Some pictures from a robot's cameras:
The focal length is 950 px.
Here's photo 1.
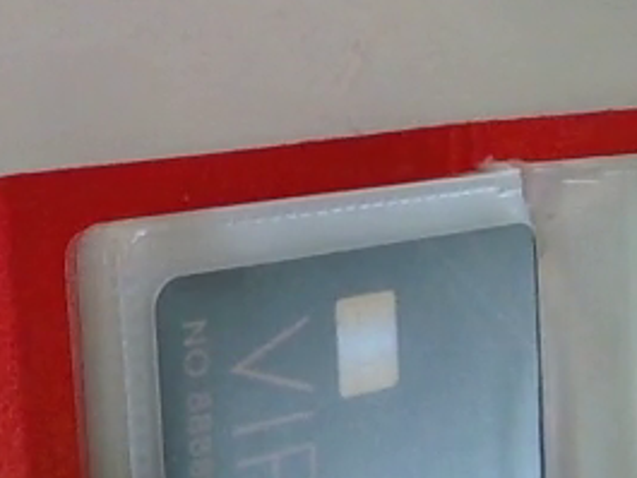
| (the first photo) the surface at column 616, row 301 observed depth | 14.5 cm. |
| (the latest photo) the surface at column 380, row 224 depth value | 11.0 cm. |
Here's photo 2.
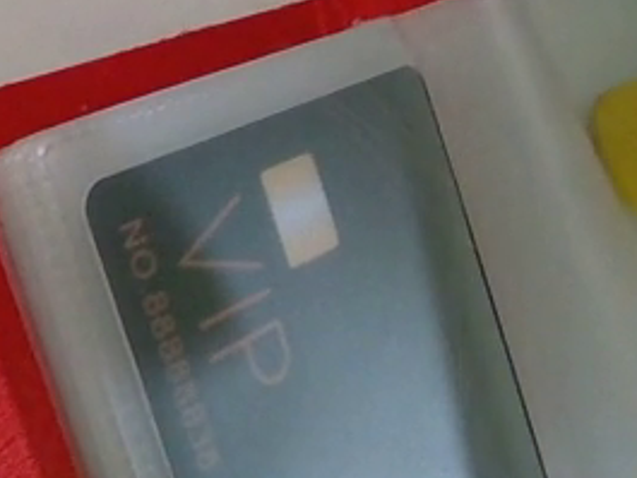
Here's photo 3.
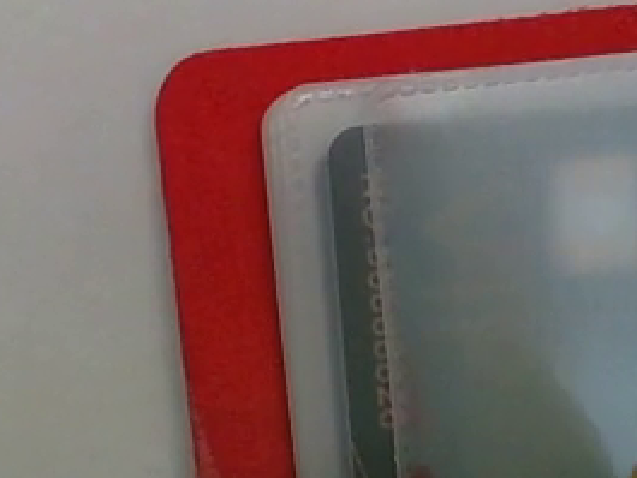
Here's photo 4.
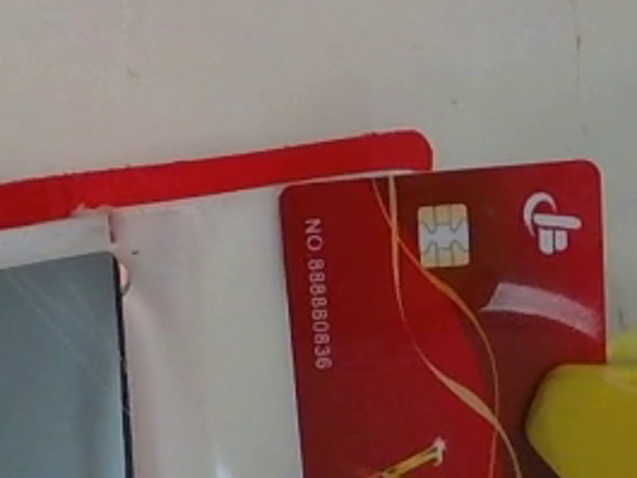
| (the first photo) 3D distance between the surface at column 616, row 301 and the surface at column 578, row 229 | 1.2 cm. |
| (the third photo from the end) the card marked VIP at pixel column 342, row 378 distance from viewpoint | 10.6 cm. |
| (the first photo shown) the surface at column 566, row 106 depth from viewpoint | 14.1 cm. |
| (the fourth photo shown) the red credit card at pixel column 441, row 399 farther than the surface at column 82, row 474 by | 4.1 cm. |
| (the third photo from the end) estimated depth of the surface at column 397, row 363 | 11.1 cm. |
